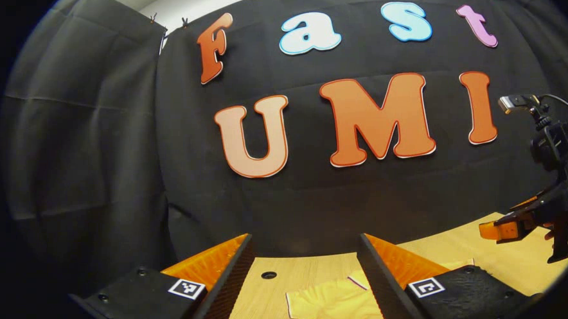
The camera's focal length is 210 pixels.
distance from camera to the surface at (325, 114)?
roughly 692 mm
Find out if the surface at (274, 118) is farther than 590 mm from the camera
yes
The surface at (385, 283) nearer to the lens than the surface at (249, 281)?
yes
